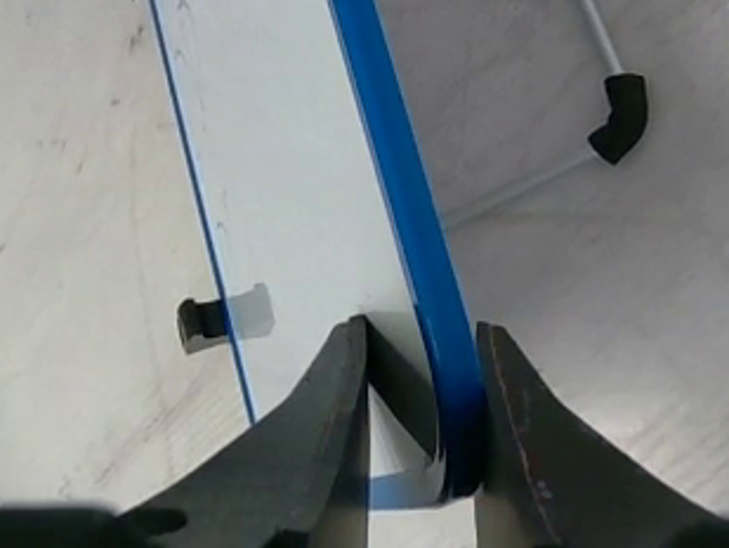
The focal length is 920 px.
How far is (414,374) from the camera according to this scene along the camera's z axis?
0.412ft

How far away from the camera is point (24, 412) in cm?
42.5

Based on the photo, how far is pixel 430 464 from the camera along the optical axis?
124 mm

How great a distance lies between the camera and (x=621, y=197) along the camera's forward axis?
0.847 ft

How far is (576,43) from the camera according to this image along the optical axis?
0.869ft

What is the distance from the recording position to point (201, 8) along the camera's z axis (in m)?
0.224

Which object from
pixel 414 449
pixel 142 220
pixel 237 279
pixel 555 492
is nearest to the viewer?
pixel 555 492

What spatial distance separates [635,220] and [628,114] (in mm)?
30

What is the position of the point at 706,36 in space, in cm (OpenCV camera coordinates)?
(9.4, -6.5, 24.3)

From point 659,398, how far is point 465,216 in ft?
0.267

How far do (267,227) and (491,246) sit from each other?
0.311ft

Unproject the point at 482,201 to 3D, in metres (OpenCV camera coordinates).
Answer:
(0.037, -0.023, 0.285)

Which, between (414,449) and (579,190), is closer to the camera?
(414,449)

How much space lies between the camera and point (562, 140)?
0.268 m

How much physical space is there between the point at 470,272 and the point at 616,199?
0.053 meters

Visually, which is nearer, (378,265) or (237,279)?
(378,265)

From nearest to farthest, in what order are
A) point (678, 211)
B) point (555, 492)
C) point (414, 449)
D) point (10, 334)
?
1. point (555, 492)
2. point (414, 449)
3. point (678, 211)
4. point (10, 334)

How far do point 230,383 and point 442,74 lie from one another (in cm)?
14.0

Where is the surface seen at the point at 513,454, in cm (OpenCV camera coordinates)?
(1.5, 1.8, 9.2)

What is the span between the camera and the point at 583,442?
0.308ft

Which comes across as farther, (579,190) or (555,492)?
(579,190)

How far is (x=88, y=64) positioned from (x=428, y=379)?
0.323m

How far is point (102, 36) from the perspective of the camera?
393 millimetres
